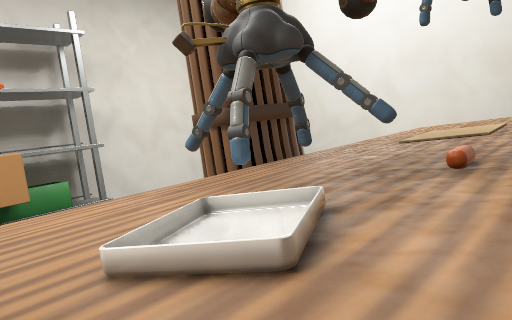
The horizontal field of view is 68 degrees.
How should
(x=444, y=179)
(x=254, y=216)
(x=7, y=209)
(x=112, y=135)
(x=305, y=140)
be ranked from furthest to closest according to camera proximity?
(x=112, y=135) > (x=7, y=209) > (x=305, y=140) > (x=444, y=179) > (x=254, y=216)

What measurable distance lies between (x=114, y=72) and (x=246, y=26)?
3.985m

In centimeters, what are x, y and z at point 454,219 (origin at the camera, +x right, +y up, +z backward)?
(14.7, -4.4, -28.3)

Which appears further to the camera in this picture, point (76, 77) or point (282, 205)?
point (76, 77)

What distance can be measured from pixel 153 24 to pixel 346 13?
12.602ft

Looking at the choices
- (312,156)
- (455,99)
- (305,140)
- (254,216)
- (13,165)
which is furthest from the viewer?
(455,99)

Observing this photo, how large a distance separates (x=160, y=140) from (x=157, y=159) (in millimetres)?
226

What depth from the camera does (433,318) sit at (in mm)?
154

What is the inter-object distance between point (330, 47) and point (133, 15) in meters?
2.220

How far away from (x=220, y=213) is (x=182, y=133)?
434.4cm

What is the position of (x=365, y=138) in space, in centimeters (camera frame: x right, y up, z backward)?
(112.7, 22.1, -392.7)

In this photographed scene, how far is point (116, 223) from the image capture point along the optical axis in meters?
0.472

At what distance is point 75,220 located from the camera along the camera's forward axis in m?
0.544

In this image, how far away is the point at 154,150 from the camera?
14.343ft

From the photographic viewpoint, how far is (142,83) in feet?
14.149

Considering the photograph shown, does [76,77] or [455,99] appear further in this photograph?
[76,77]

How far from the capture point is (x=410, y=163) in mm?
622

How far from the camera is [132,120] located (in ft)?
13.774

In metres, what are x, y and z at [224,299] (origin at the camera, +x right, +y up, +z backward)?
(-0.017, -0.074, -0.202)

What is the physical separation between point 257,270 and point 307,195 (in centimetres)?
17.6

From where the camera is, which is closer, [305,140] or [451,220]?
[451,220]

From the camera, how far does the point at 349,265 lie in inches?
8.79

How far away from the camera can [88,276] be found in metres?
0.276
